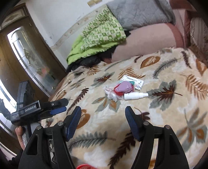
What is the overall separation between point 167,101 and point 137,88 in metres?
0.146

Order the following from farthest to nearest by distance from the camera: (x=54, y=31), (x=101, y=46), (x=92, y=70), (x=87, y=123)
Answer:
(x=54, y=31), (x=92, y=70), (x=101, y=46), (x=87, y=123)

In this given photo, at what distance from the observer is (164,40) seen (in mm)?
404

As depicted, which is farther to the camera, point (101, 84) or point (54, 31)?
point (54, 31)

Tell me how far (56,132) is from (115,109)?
27.7 cm

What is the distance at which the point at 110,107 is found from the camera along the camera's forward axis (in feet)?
1.103

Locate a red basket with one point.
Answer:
(85,166)

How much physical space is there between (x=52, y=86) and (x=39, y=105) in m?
1.223

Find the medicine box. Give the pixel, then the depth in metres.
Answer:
[139,83], 0.336 metres

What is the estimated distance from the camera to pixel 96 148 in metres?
0.216

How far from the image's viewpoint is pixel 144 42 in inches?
19.42

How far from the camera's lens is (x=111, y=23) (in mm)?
527

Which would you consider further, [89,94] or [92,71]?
[92,71]

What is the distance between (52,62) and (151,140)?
1.488m

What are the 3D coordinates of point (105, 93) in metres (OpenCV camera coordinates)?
(0.012, 0.036, 0.414)

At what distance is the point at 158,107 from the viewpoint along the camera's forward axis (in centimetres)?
22.3

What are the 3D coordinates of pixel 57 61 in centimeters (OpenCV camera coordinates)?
(-81.6, -44.5, 119.6)

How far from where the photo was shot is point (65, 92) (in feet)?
2.133

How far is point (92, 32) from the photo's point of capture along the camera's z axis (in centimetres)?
66.4
